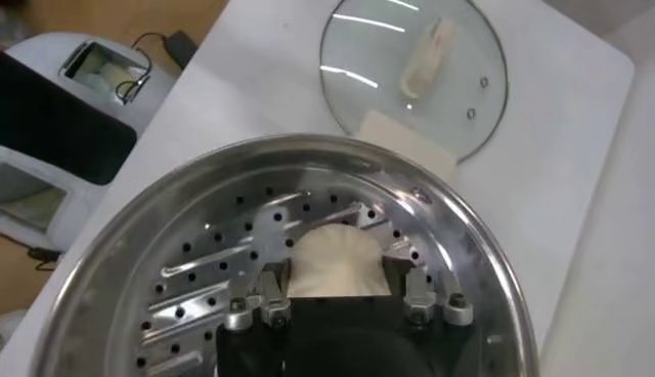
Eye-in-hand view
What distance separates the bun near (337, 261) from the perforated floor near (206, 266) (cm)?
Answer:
Best guess: 10.9 cm.
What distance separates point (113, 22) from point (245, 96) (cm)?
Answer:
Best guess: 105.7 cm.
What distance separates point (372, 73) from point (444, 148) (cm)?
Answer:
Best guess: 14.5 cm.
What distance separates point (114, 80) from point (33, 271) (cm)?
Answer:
Best guess: 59.8 cm.
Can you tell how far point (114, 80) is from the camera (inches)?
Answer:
Around 38.7 in.
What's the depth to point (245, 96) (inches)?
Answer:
Maybe 17.1 in.
